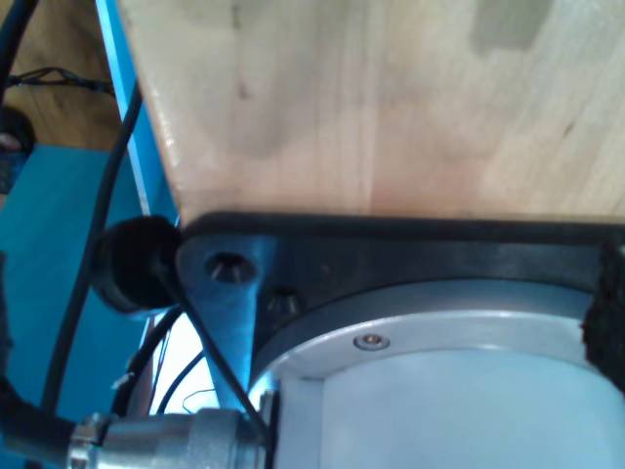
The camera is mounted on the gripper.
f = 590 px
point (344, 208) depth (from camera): 5.1 in.
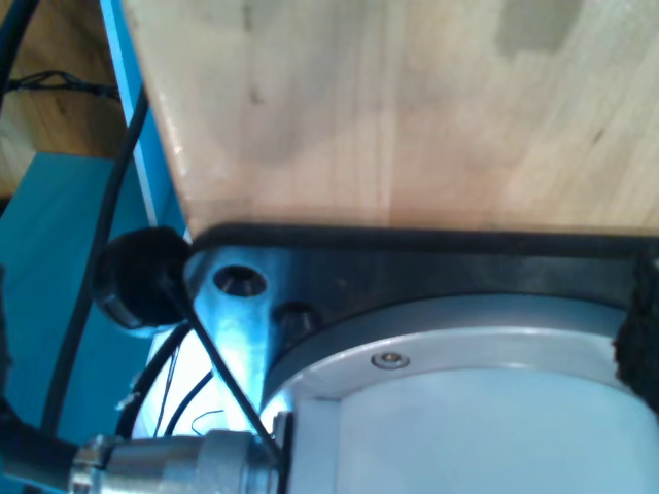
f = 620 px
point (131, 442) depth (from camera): 6.2 in.
